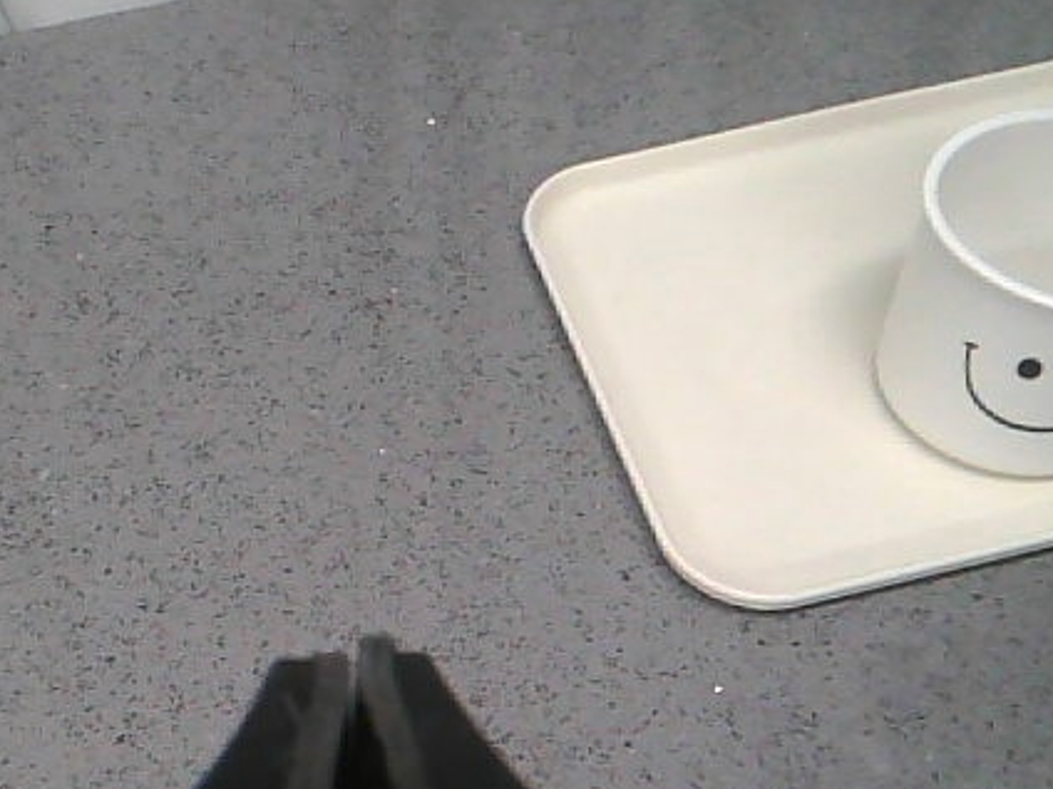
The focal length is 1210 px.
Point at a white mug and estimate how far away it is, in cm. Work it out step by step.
Pixel: (1012, 328)
Opposite edges: (1009, 115), (1009, 472)
Span in the image = 472 - 115 = 357 px
Real span ≈ 11.8 cm
Depth = focal length × real span / span in the image = 1210 × 11.8 / 357 = 40.0 cm
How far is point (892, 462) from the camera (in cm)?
42.9
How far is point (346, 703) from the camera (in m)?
0.11
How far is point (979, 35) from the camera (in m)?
0.56
